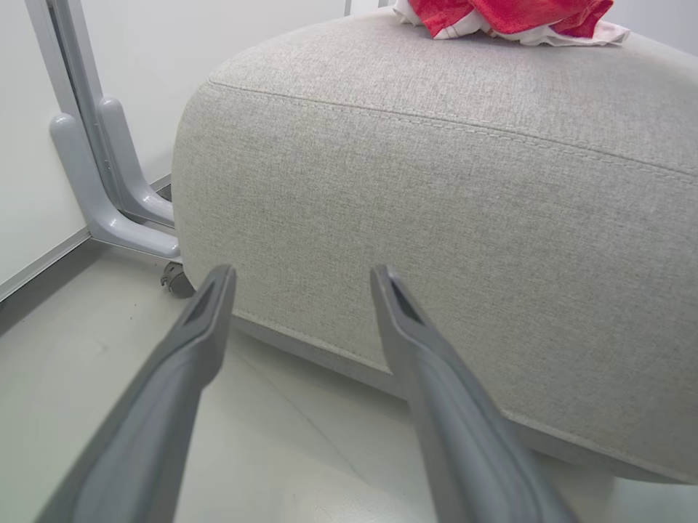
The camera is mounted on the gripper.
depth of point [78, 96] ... 431 mm
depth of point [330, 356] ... 368 mm
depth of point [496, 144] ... 220 mm
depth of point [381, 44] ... 282 mm
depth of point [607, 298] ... 227 mm
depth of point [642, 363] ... 241 mm
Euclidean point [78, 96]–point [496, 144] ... 521 mm
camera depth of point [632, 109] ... 224 mm
